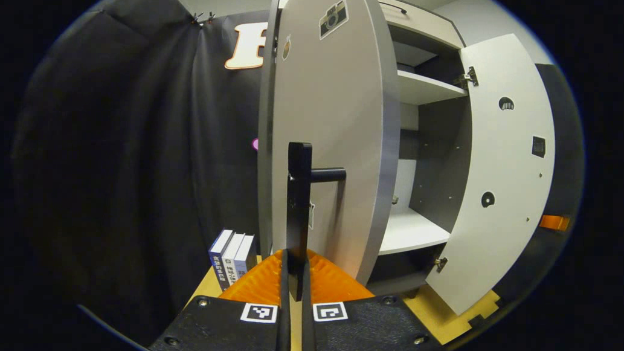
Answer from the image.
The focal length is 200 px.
how much deeper in the frame is the point at (134,130) than the point at (322,116)
Answer in cm. Approx. 26.4 centimeters.
Checking: how far is the cabinet near (421,89) from my camera right now in cm? Approx. 37.5 centimeters.
What's the depth of the shelves near (415,228) in this frame in cm? Approx. 49.1 centimeters.
The point at (338,40) — depth in cm? Approx. 11.4 centimeters.
How far is it from the shelves near (415,228) over to the cabinet near (421,89) in cm? Approx. 42.6 centimeters.
Need depth of the point at (370,127) from the camera. Answer in cm. Approx. 10.2 centimeters.
